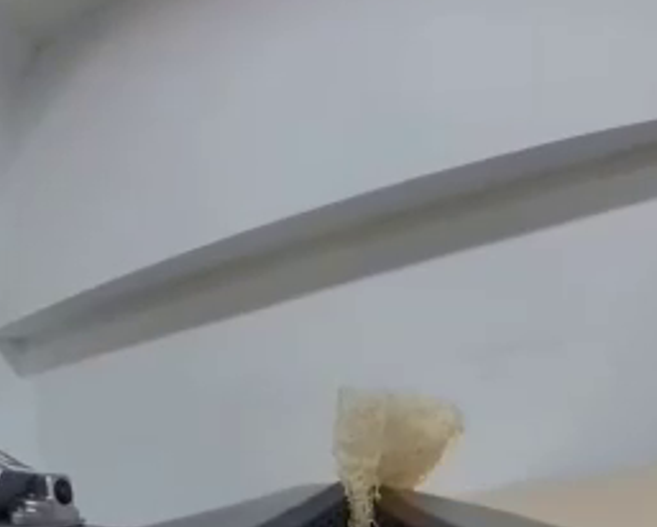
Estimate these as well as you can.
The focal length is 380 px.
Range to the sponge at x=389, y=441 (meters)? 0.103 m
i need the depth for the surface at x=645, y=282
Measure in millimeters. 805 mm
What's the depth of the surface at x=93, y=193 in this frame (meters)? 1.176 m
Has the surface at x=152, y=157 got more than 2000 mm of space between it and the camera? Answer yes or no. No
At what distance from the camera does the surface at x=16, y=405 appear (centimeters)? 114.9 cm
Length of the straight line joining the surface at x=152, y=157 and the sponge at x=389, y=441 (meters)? 1.246 m
